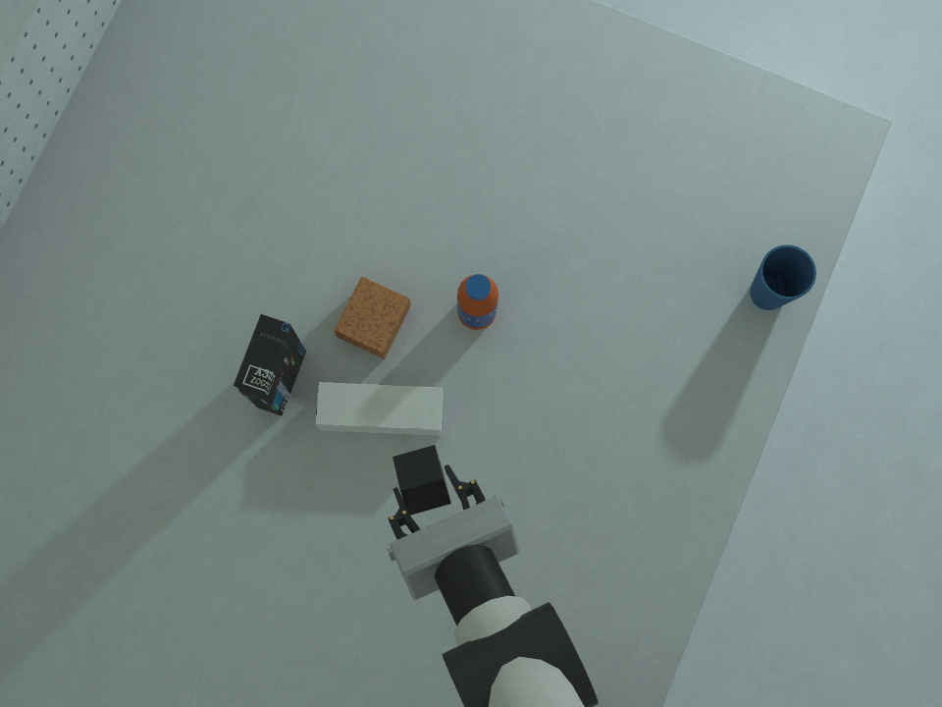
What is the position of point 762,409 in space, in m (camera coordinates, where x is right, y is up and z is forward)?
(0.377, -0.073, 1.677)

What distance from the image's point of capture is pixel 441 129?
5.729 feet

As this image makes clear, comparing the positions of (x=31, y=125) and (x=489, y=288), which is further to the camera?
(x=31, y=125)

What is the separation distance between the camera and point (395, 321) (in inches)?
64.96

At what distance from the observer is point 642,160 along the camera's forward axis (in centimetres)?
174.0

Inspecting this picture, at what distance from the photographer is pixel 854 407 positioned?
255.9cm

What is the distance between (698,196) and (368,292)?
0.459 metres

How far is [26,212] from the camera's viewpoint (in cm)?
171.9

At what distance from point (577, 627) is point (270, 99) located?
2.646ft

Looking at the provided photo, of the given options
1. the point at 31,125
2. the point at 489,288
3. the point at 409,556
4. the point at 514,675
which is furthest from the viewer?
the point at 31,125

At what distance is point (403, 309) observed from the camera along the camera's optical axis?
1.654m

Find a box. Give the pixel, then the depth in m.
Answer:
[373, 317], 1.651 m

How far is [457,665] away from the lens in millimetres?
1241

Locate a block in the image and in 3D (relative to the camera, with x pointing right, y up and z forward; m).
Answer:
(379, 408), at (-0.114, -0.069, 1.617)

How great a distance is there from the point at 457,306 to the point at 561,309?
0.468 feet

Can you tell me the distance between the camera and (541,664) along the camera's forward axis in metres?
1.216

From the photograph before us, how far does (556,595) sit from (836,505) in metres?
1.077

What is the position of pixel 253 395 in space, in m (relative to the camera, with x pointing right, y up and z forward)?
(-0.257, -0.049, 1.536)

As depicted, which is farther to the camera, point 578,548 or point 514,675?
point 578,548
